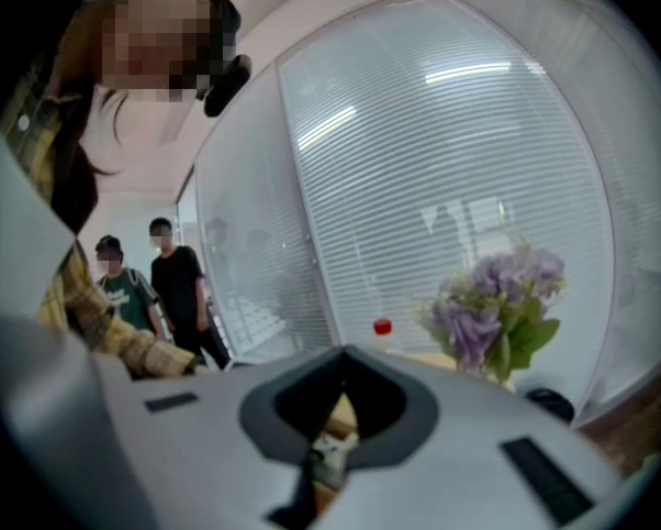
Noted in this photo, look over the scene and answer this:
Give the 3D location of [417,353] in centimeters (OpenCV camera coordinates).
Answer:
(28.4, 29.1, 46.3)

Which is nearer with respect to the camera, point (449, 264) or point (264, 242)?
point (449, 264)

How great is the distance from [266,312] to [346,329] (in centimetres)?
47.8

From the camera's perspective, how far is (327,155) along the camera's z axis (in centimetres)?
54.2

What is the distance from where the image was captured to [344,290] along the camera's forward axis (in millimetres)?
581

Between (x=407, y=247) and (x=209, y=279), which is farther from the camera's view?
(x=209, y=279)

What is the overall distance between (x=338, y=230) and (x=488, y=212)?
17.82 inches

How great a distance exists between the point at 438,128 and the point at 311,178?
459 mm

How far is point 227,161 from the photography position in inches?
34.33

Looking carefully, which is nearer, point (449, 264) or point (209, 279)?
point (449, 264)

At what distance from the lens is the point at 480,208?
1.083 ft

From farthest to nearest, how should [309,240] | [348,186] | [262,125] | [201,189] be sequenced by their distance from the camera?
[201,189]
[262,125]
[309,240]
[348,186]

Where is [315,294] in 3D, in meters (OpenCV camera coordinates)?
(-0.059, 0.115, 0.647)

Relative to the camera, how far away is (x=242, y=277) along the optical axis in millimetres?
919

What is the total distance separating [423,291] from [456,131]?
0.48 m

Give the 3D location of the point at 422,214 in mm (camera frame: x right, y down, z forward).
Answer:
(256, -142, 419)

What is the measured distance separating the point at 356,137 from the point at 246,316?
1.09 m

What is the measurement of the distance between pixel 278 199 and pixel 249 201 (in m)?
0.22

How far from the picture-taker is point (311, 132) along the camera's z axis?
22.11 inches

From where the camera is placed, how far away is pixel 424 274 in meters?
0.44

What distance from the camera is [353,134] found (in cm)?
48.2

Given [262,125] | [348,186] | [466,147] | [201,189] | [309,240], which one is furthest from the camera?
[201,189]

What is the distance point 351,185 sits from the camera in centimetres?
51.4
